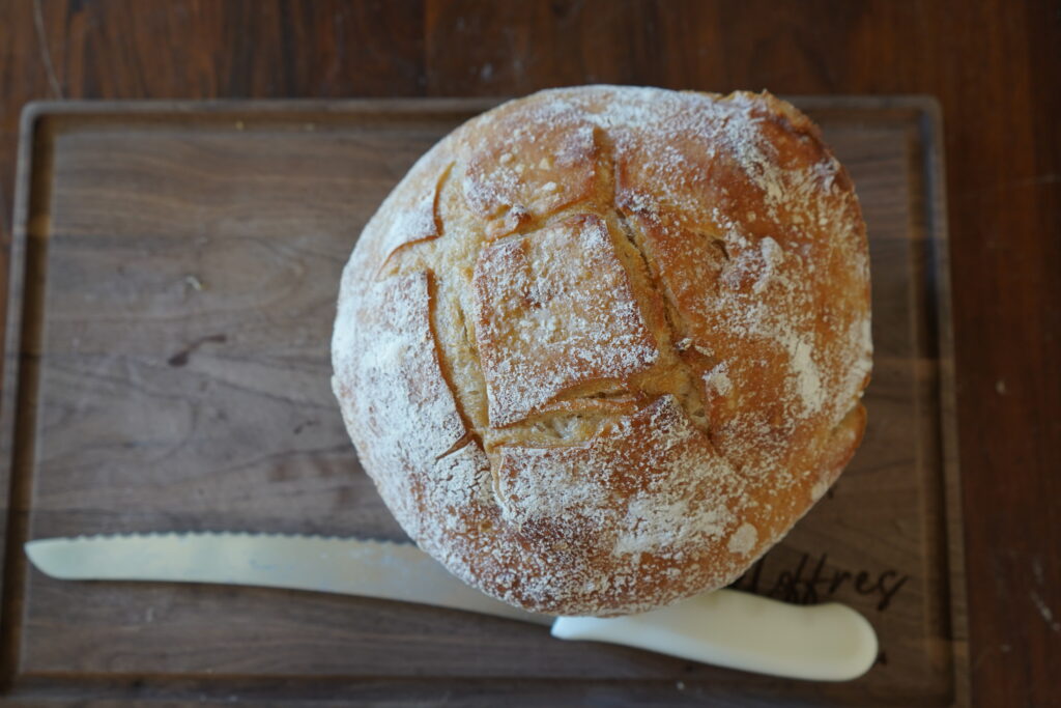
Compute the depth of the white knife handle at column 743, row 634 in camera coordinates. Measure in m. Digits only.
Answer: 0.483
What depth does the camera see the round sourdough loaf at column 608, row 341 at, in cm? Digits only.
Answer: 39.1
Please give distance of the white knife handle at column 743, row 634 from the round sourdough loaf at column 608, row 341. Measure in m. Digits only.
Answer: 0.169
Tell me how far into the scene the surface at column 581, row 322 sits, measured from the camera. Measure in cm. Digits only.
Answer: 39.3
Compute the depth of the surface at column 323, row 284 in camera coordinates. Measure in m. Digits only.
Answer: 0.527
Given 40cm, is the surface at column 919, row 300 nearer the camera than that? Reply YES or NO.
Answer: NO.
